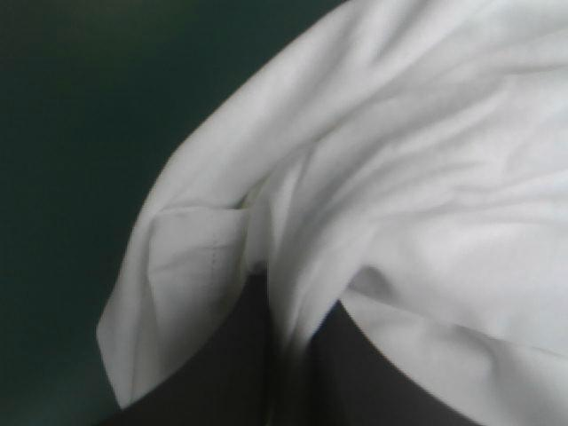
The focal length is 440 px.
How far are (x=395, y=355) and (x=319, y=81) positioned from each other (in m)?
0.08

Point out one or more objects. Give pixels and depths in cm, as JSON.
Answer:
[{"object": "T-shirt", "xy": [399, 177], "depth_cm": 11.0}]

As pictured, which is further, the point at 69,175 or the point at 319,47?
the point at 69,175

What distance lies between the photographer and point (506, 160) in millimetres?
118

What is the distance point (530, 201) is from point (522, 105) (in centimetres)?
2.7

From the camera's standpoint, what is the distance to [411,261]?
0.11 meters

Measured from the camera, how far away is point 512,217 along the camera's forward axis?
122 mm

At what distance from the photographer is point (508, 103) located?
0.12m

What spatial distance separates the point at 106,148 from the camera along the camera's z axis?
0.473ft

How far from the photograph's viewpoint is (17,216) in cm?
15.6

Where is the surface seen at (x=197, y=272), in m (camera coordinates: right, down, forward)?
(-0.023, 0.022, 0.117)

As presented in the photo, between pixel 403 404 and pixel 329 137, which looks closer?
pixel 403 404

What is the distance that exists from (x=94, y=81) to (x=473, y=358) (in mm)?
141

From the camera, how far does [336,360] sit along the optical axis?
7.8 centimetres

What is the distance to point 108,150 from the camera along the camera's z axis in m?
0.14

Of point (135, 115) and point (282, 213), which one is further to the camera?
point (135, 115)

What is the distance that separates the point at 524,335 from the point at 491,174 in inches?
1.88

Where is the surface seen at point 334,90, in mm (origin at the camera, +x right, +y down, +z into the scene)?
(13, -26, 113)
